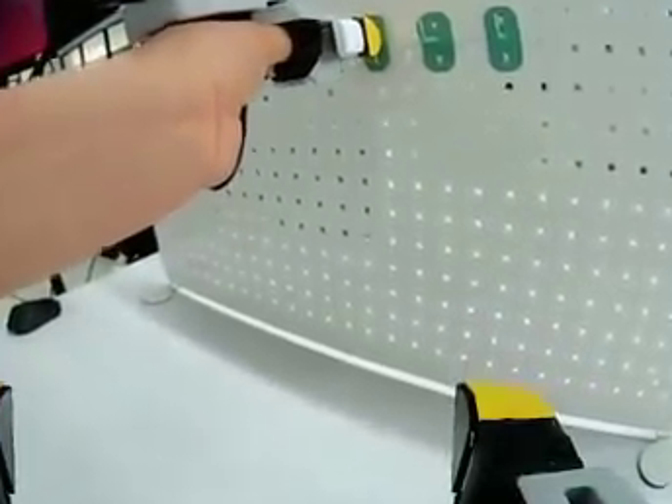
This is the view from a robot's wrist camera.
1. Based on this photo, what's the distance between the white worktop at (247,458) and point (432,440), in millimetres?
163 millimetres.
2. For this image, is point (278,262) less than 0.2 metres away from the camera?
No.
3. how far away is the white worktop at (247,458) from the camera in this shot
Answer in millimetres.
330 millimetres.
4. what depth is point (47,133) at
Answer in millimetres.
96 millimetres.
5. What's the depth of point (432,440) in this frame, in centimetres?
33.9 centimetres.
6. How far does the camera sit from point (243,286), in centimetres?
51.4 centimetres.
